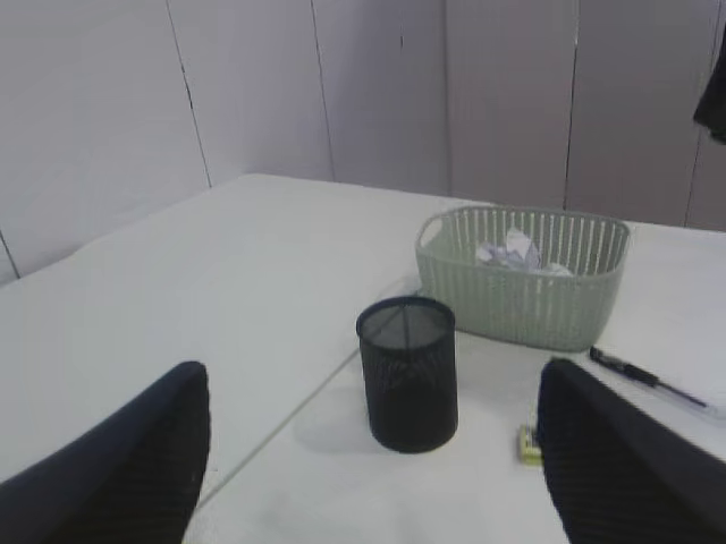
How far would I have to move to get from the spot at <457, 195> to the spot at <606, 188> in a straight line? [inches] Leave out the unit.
21.7
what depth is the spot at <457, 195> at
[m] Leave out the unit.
2.235
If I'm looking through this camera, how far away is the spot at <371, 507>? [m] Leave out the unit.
0.415
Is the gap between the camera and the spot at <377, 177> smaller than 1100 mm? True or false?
False.
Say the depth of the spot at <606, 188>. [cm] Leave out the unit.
192.3
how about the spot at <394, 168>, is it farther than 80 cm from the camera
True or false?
True.
